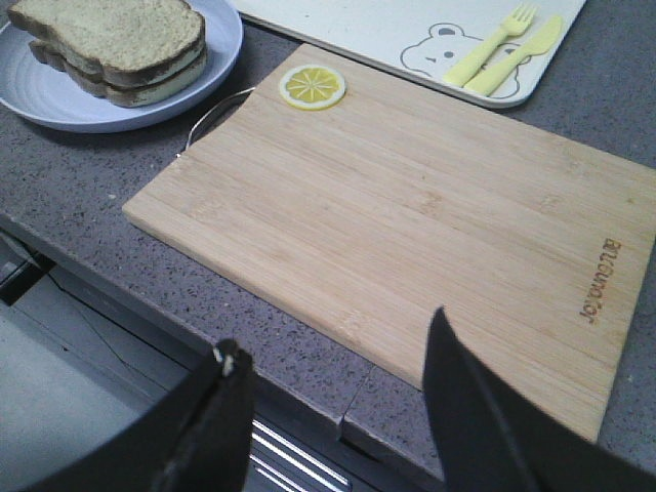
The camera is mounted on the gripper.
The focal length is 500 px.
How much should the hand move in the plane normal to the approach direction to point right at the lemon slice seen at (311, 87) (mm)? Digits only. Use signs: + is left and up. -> [18, 37]
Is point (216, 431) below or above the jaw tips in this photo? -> below
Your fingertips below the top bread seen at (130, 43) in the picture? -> yes
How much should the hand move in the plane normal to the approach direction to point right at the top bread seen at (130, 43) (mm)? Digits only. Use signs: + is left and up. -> [165, 71]
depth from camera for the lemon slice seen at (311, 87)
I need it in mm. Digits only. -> 433
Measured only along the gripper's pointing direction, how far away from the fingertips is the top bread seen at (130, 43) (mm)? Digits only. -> 348
